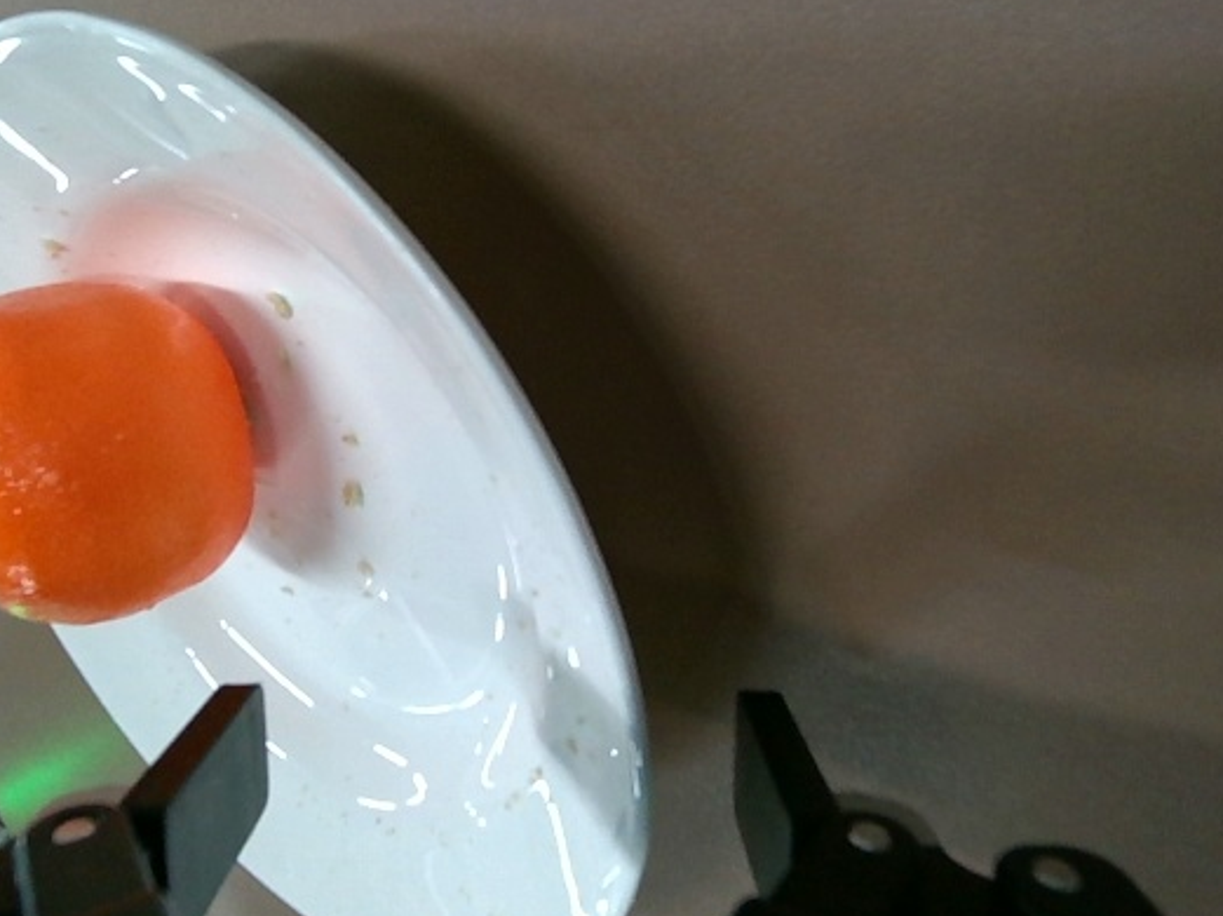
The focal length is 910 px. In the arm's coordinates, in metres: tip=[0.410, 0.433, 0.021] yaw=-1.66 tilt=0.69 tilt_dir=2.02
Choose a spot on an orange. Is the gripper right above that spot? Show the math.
Orange: pixel (83, 402)
Going straight down, the gripper lands at: (533, 693)
Error right in the image ≈ -0.082 m
Error up in the image ≈ 0.049 m
Image right, in the arm's axes = (cos(yaw), sin(yaw)) = (cos(-1.66), sin(-1.66)) = (-0.089, -0.996)
Image up, in the arm's axes = (-sin(yaw), cos(yaw)) = (0.996, -0.089)
Move = error right × image right + error up × image up = -0.082 × (-0.089, -0.996) + 0.049 × (0.996, -0.089) = (0.056, 0.077) m
Goal = tip + move = (0.410, 0.433) + (0.056, 0.077) = (0.466, 0.510) m
Distance to move = √(0.056² + 0.077²) = 0.095 m
Lined up (within 0.02 m)? 0.095 ≥ 0.02, so no
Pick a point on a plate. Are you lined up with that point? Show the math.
Plate: pixel (411, 597)
Going straight down, the gripper lands at: (533, 693)
Error right in the image ≈ -0.037 m
Error up in the image ≈ 0.000 m
Image right, in the arm's axes = (cos(yaw), sin(yaw)) = (cos(-1.66), sin(-1.66)) = (-0.089, -0.996)
Image up, in the arm's axes = (-sin(yaw), cos(yaw)) = (0.996, -0.089)
Move = error right × image right + error up × image up = -0.037 × (-0.089, -0.996) + 0.000 × (0.996, -0.089) = (0.003, 0.037) m
Goal = tip + move = (0.410, 0.433) + (0.003, 0.037) = (0.413, 0.470) m
Distance to move = √(0.003² + 0.037²) = 0.037 m
Lined up (within 0.02 m)? 0.037 ≥ 0.02, so no
